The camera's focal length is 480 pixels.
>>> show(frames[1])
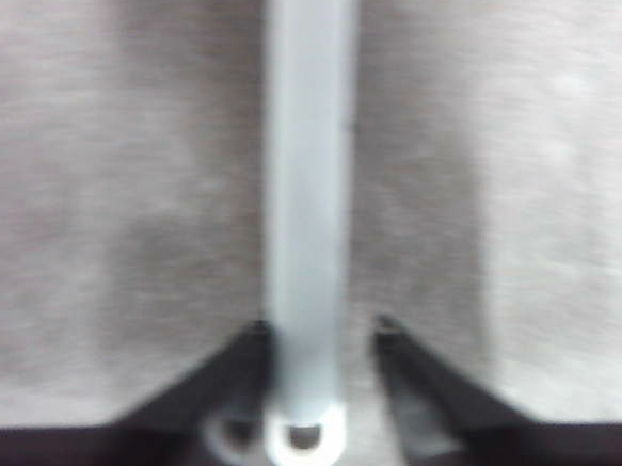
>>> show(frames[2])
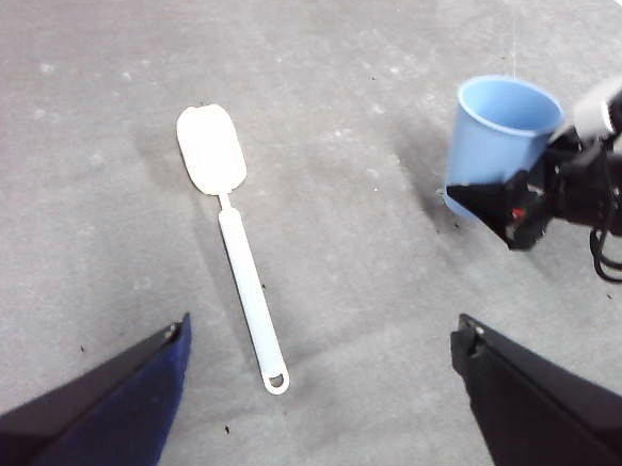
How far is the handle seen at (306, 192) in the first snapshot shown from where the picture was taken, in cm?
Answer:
11.8cm
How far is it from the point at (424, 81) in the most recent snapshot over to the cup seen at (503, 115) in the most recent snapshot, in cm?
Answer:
25.3cm
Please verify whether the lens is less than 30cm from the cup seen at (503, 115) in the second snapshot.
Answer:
no
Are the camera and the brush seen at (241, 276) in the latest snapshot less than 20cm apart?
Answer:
no
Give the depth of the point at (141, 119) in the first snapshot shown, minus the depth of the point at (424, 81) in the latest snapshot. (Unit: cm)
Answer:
-51.7cm
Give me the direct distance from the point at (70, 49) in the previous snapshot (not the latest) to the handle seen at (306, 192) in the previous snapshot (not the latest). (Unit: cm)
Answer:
7.5cm
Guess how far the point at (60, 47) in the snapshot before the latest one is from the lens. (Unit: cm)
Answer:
13.1cm
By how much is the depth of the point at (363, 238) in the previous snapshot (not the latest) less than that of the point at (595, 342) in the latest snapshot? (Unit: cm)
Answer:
30.8cm
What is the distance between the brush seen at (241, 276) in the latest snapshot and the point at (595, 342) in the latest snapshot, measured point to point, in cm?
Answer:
33.2cm
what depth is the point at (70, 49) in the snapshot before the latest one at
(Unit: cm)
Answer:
13.2cm
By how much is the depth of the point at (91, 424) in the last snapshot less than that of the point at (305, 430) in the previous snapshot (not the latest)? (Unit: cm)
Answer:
4.0cm
